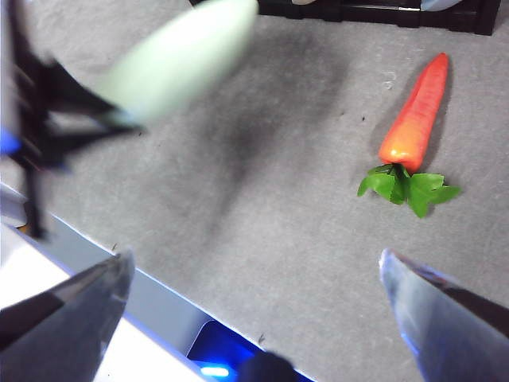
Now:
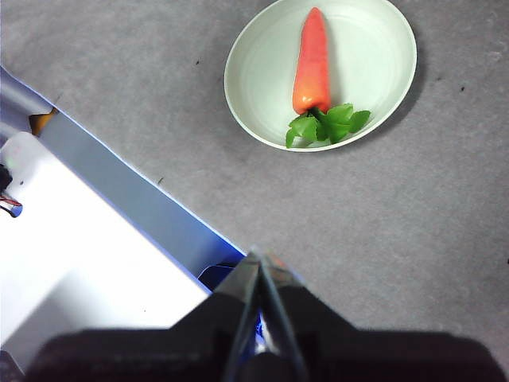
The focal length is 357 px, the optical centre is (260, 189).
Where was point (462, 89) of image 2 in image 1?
[363, 119]
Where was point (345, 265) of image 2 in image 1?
[283, 298]
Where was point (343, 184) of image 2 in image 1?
[273, 221]
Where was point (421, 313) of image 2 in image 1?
[354, 334]
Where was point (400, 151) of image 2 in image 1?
[318, 183]
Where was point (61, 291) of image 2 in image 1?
hidden
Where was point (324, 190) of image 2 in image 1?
[258, 230]
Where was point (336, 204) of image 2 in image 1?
[269, 241]
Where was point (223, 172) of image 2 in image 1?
[168, 229]
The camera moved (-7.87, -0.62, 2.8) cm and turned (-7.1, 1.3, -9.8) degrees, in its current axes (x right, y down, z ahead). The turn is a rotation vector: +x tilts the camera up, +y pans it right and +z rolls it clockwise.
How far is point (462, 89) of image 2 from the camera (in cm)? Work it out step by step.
Match in image 1: (363, 119)
Lens distortion: small
With the camera's turn undone = (363, 119) rotated by (7.1, -1.3, 9.8) degrees = (372, 91)
Parallax in x = 372 − 462 = -90 px
Pixels from centre = 372 − 260 = 112 px
Depth = (focal length × move right − pixels from centre × move ahead) ÷ parallax = (357 × (-7.87) − 112 × 2.8) ÷ (-90) = (-2809.59 − 313.6) ÷ (-90) = -3123.19 ÷ (-90) = 34.7 cm
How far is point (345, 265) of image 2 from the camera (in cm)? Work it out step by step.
Match in image 1: (283, 298)
Lens distortion: small
With the camera's turn undone = (283, 298) rotated by (7.1, -1.3, 9.8) degrees = (260, 253)
Parallax in x = 260 − 345 = -85 px
Pixels from centre = 260 − 260 = 0 px
Depth = (focal length × move right − pixels from centre × move ahead) ÷ parallax = (357 × (-7.87) − 0 × 2.8) ÷ (-85) = (-2809.59 − 0) ÷ (-85) = -2809.59 ÷ (-85) = 33.1 cm
